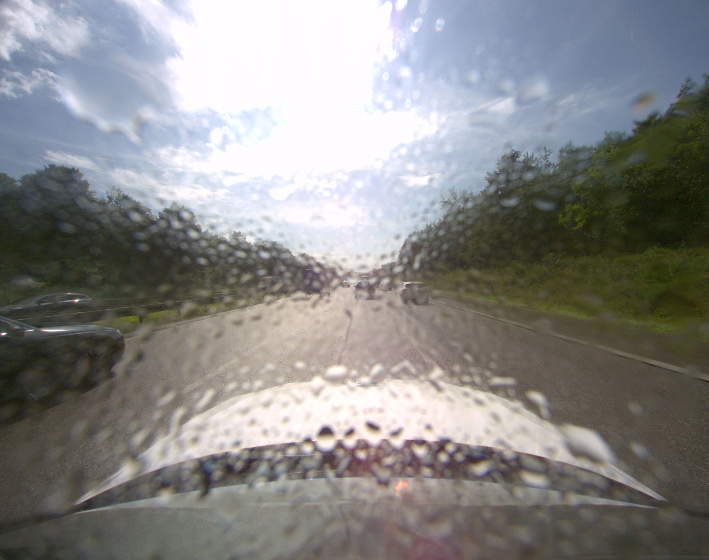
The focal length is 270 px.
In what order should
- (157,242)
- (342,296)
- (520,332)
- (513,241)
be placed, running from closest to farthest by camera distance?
(520,332)
(342,296)
(513,241)
(157,242)

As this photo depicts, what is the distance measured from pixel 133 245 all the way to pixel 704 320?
6346 centimetres

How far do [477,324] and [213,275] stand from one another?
65.4m

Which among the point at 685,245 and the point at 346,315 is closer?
the point at 346,315

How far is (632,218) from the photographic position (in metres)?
15.9

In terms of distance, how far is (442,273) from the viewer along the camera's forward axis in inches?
1795

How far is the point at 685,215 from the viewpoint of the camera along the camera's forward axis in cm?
1499

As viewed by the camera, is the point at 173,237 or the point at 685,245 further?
the point at 173,237

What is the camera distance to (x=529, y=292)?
18.6 meters

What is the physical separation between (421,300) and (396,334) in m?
9.78

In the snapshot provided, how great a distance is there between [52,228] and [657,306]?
5622 cm

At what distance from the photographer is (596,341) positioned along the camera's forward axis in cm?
624

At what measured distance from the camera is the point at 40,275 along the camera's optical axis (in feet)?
93.6

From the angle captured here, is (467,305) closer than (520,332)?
No

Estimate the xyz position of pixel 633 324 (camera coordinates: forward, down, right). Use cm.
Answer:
(856, 146, 885)

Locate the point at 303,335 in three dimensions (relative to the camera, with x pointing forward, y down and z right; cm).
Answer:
(738, 156, -156)

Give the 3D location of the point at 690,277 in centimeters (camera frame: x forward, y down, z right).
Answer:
(1036, -3, 1293)

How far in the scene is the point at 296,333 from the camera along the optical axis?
784 centimetres

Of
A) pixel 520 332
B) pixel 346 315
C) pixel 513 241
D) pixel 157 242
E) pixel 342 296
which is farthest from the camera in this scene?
pixel 157 242

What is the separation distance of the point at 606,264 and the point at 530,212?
690 inches

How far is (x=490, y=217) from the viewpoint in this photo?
99.5 ft

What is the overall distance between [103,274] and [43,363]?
146ft

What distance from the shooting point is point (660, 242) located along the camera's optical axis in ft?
53.4
